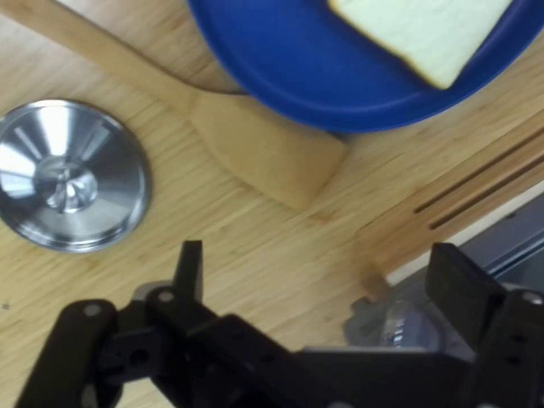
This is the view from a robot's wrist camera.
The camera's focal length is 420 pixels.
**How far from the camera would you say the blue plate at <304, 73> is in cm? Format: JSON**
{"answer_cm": 28.7}

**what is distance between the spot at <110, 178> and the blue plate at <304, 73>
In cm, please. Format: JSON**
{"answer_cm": 15.8}

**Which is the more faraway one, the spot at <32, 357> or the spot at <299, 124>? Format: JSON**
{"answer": "spot at <32, 357>"}

